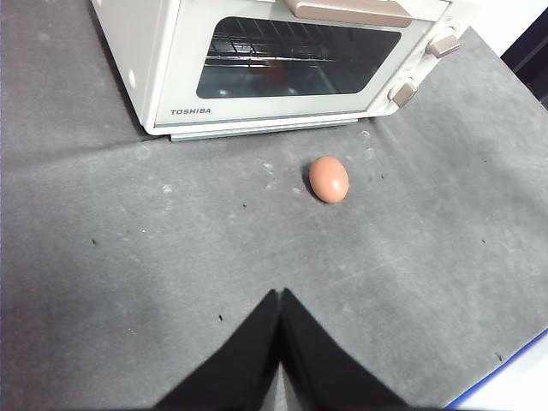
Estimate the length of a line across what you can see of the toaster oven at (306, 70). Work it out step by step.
Physical size ≈ 37.4 cm
Endpoints: (119, 70), (430, 70)
Size in the image = 430 - 119 = 311 px
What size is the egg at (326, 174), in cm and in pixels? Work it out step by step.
Physical size ≈ 5.6 cm
Endpoints: (320, 158), (338, 201)
Size in the image = √((338 - 320)² + (201 - 158)²) = 47 px
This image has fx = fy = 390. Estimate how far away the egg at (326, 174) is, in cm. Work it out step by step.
Depth = focal length × physical size / size in the image = 390 × 5.6 / 47 = 46.5 cm
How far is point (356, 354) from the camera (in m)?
0.37
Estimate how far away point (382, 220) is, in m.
0.49
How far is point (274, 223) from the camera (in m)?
0.42
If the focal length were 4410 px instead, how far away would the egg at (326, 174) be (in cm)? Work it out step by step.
Depth = focal length × physical size / size in the image = 4410 × 5.6 / 47 = 525.4 cm
